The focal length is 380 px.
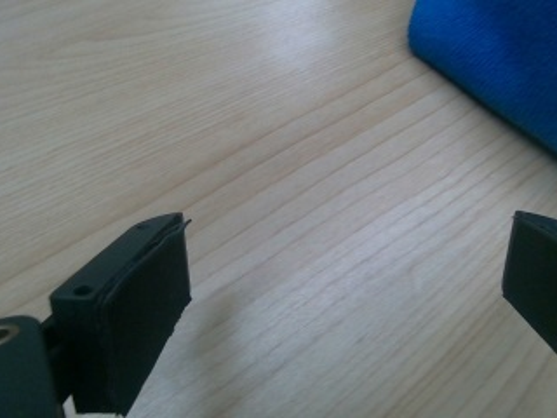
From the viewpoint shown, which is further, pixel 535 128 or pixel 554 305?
pixel 535 128

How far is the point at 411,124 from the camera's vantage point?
0.499ft

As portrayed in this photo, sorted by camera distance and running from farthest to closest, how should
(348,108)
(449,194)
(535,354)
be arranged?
(348,108) > (449,194) > (535,354)

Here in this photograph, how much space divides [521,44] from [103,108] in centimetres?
16.8

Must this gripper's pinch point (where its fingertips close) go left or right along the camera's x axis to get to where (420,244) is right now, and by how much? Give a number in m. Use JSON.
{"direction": "right", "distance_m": 0.030}

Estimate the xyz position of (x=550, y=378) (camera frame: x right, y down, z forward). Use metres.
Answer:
(0.078, 0.049, 0.103)

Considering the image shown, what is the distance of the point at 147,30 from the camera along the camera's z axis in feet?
0.624

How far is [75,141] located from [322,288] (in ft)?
0.376

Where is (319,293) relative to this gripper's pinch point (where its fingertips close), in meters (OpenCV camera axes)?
(-0.005, 0.020, 0.008)

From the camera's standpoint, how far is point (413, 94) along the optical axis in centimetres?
16.1

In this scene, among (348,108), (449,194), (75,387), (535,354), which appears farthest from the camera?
(348,108)

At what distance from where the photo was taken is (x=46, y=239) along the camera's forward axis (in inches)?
5.29

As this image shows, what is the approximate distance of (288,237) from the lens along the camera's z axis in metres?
0.130

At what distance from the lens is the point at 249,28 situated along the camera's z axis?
0.188 m

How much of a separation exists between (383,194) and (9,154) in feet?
0.479

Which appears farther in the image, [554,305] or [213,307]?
[213,307]

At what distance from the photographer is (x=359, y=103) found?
6.27 inches

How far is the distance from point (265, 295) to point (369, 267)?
0.035 meters

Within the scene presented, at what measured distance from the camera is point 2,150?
15.5 cm

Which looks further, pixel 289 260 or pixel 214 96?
pixel 214 96

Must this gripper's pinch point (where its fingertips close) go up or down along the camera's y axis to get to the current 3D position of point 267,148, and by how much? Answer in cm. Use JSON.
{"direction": "up", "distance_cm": 3.0}

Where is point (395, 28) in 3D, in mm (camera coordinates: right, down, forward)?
(59, -90, 184)

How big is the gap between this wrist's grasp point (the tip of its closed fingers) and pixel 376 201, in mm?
31

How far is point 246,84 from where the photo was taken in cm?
16.8

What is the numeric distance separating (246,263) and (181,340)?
0.099 feet

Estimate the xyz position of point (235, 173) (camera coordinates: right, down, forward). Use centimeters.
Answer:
(-1.6, -1.4, 14.4)

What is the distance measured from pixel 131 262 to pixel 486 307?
104mm
